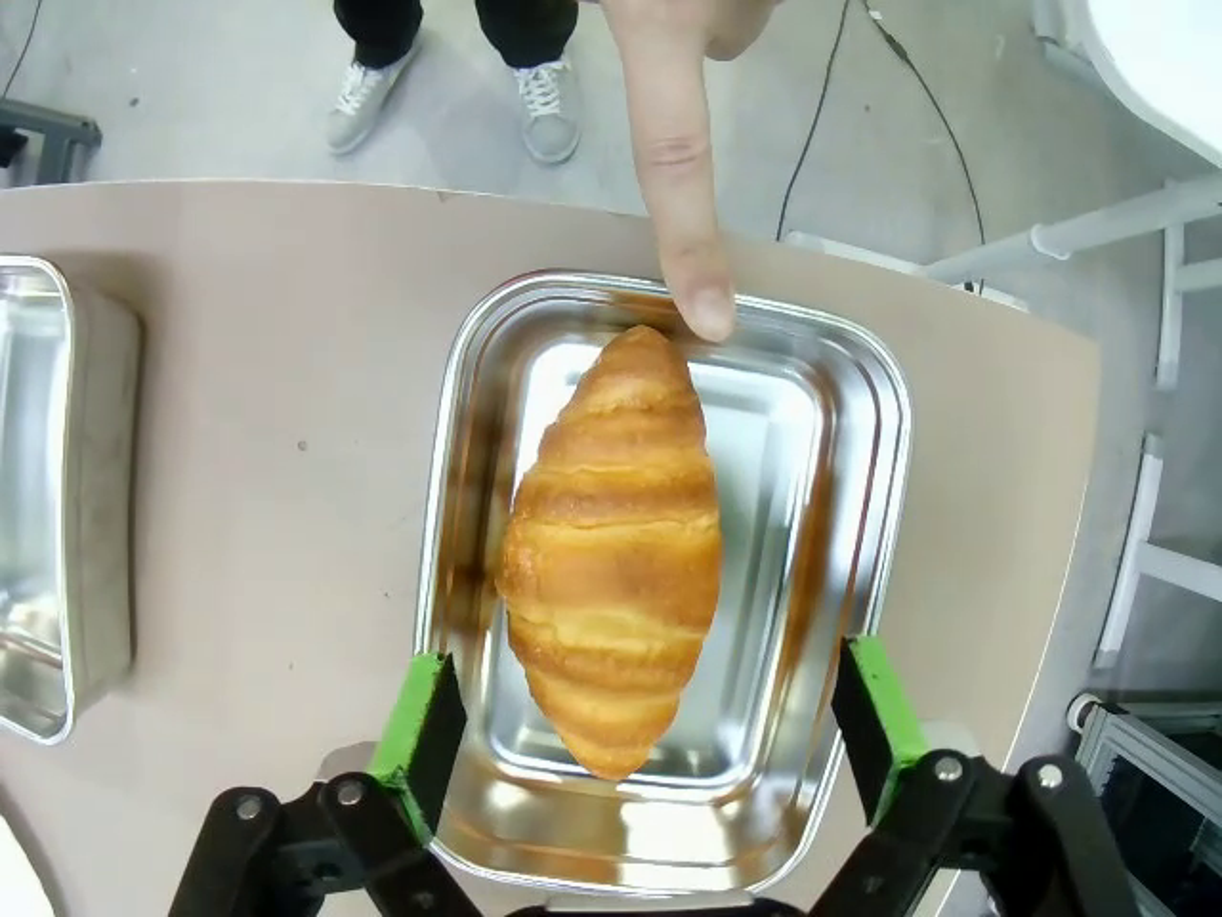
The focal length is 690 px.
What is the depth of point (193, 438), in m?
0.231
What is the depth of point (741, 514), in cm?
23.5
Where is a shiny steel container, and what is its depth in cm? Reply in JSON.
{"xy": [804, 396], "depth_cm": 22.6}
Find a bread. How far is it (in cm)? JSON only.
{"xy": [608, 581], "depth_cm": 18.7}
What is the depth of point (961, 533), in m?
0.236
